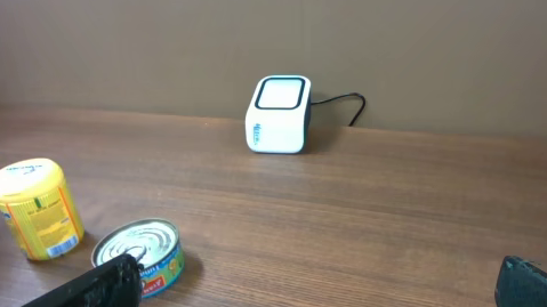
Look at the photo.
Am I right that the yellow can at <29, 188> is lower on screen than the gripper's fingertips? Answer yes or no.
no
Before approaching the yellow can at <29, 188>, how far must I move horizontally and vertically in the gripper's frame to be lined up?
26.7 centimetres to the left, then 11.2 centimetres down
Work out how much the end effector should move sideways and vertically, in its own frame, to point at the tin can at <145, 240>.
16.1 centimetres to the left, then 15.7 centimetres down
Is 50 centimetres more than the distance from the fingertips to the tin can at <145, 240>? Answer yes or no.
yes
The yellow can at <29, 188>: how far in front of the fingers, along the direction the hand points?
21.2 centimetres
